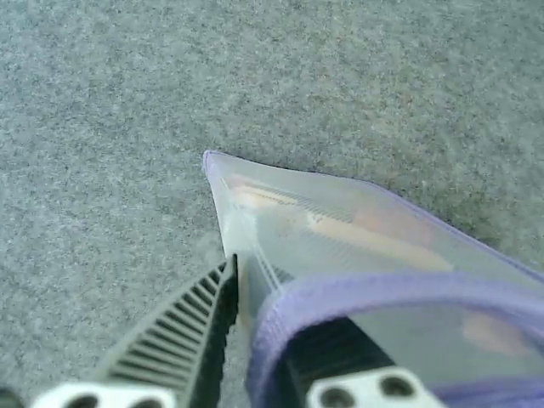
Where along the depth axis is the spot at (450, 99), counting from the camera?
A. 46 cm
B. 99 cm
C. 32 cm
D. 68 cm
C. 32 cm
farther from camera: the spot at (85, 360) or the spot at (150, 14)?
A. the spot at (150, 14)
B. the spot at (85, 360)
A. the spot at (150, 14)
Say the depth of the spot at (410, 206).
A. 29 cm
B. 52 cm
A. 29 cm
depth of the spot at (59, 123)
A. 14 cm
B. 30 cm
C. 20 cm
B. 30 cm
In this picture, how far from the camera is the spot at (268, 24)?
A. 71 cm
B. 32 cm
B. 32 cm
